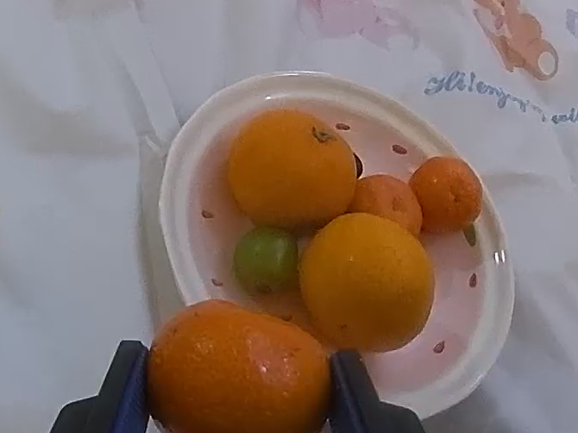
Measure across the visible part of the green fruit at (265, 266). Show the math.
True size ≈ 3.0 cm
Edges: (265, 227), (265, 293)
Size in the image = 293 - 227 = 66 px
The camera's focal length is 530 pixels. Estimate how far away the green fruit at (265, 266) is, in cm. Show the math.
Distance = focal length * true size / size in the image = 530 * 3.0 / 66 = 24.1 cm
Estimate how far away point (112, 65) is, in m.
0.274
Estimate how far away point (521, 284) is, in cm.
28.5
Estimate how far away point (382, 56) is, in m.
0.351
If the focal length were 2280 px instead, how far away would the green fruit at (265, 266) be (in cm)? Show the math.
Distance = focal length * true size / size in the image = 2280 * 3.0 / 66 = 103.6 cm
